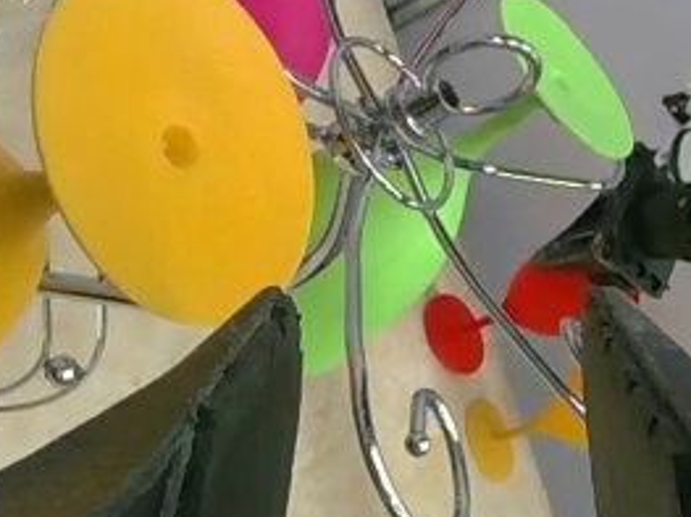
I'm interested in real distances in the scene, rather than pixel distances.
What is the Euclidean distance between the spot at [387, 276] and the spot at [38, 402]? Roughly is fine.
25 cm.
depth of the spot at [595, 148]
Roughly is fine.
36 cm.
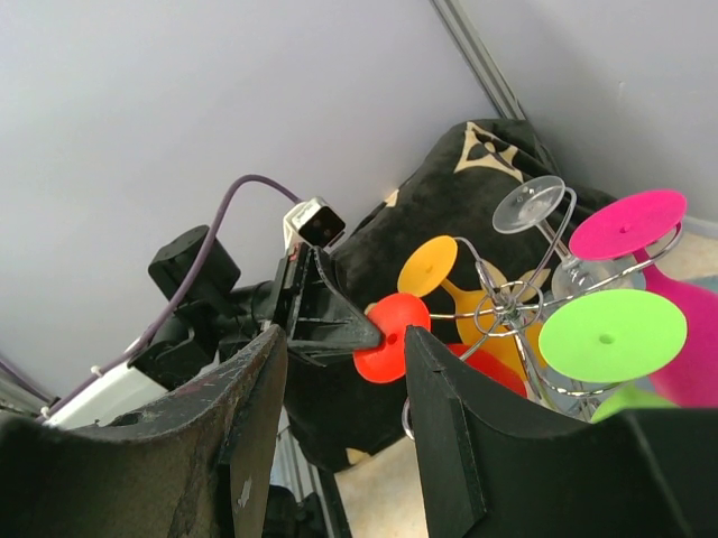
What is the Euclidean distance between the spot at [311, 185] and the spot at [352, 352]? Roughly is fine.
51 cm.
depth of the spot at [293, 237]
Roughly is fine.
43 cm.
